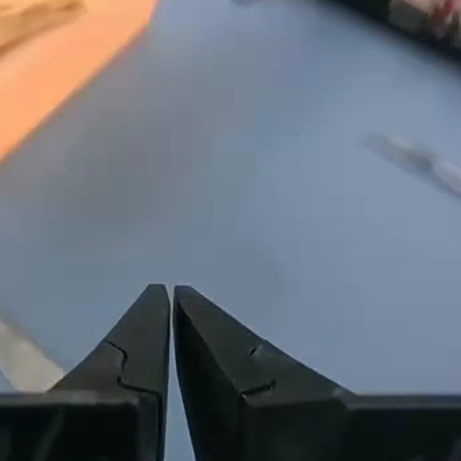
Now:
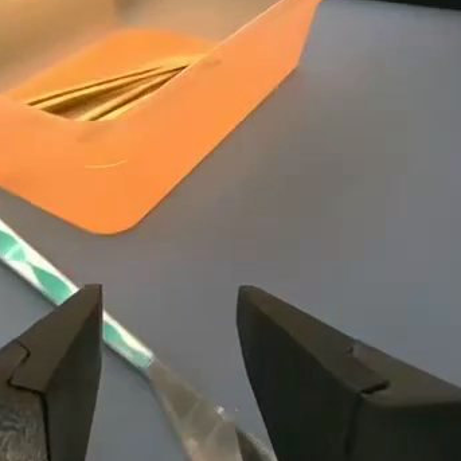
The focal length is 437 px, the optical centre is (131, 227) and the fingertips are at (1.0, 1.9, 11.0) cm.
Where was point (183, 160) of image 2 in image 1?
[24, 121]
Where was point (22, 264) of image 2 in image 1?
out of view
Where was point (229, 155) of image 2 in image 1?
[70, 113]
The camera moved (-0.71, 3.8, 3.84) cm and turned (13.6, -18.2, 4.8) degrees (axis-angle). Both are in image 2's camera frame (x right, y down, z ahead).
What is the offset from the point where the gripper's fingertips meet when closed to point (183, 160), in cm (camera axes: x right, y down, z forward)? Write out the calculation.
Match in image 1: (24, 121)
Lens distortion: small
With the camera's turn undone = (24, 121) rotated by (-13.6, 18.2, -4.8) degrees = (163, 232)
Parallax in y = 232 − 160 = 72 px
Pixels from centre = 232 − 227 = 5 px
Depth = (focal length × move down − pixels from centre × move ahead) ÷ parallax = (437 × 3.8 − 5 × 3.84) ÷ 72 = (1660.6 − 19.2) ÷ 72 = 1641.4 ÷ 72 = 22.8 cm
Right of the camera = (x − centre x) × depth ÷ focal length = (183 − 131) × 22.8 ÷ 437 = 2.7 cm
Down from the camera = (y − centre y) × depth ÷ focal length = (160 − 227) × 22.8 ÷ 437 = -3.5 cm
Offset = (right, down, depth) − fingertips = (2.7, -3.5, 22.8) − (1.0, 1.9, 11.0) = (1.7, -5.4, 11.8) cm
Would the fingertips close on that exact spot? no
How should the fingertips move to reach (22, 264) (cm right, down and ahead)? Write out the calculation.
Match in image 1: out of view, so can't triangulate
Depth by eye ≈ 19.3 cm
Right of the camera = (x − centre x) × depth ÷ focal length = (22 − 131) × 19.3 ÷ 437 = -4.8 cm
Down from the camera = (y − centre y) × depth ÷ focal length = (264 − 227) × 19.3 ÷ 437 = 1.6 cm
Offset = (right, down, depth) − fingertips = (-4.8, 1.6, 19.3) − (1.0, 1.9, 11.0) = (-5.8, -0.3, 8.3) cm
Would the fingertips close on that exact spot? no
